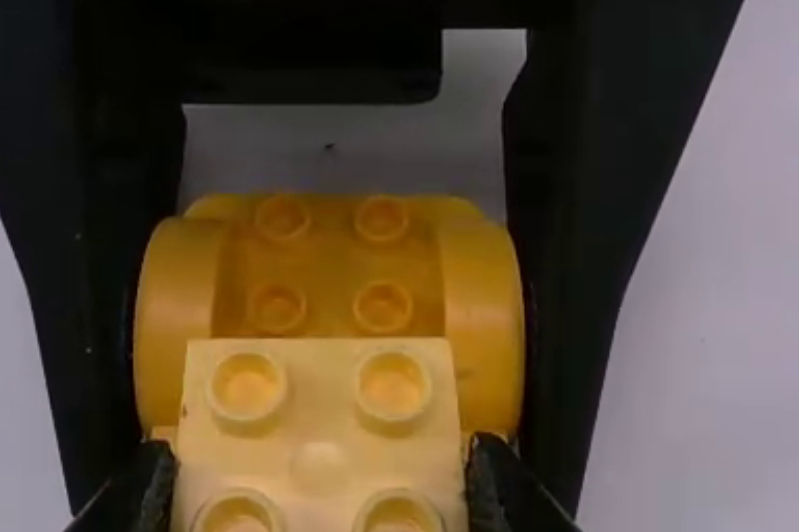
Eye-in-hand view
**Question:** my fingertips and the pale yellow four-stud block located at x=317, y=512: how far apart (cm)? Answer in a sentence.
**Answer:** The pale yellow four-stud block located at x=317, y=512 is located 0.8 centimeters from the end effector's fingertips.

